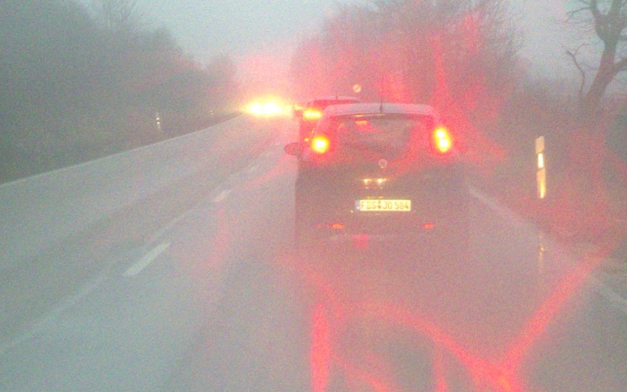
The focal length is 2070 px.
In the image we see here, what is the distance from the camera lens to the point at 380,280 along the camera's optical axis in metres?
18.6

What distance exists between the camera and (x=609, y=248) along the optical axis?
20753mm

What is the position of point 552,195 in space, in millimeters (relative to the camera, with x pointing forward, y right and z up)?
(28931, 3337, 10)

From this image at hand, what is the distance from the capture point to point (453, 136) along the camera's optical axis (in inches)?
736

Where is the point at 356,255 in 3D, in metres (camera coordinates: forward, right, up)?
(18.70, 0.39, -0.53)

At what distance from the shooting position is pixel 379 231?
18668mm

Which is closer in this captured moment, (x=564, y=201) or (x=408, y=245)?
(x=408, y=245)

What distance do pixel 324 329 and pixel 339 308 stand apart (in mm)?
285

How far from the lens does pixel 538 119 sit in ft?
95.0

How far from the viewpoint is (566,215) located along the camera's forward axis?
28925 mm

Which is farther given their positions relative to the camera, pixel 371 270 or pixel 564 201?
pixel 564 201

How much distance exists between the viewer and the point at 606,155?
28909 mm

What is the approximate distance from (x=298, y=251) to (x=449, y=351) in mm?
1628

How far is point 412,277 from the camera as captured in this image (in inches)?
734

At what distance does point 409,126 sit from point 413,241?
41.4 inches

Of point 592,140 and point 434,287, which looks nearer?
point 434,287

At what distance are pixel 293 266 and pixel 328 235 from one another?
2.20 feet

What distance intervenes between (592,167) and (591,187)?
27 centimetres

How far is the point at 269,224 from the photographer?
18588mm

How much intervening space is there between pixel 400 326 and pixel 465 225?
1.07 meters

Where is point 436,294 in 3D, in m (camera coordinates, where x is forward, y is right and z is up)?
(18.68, 1.10, -0.88)
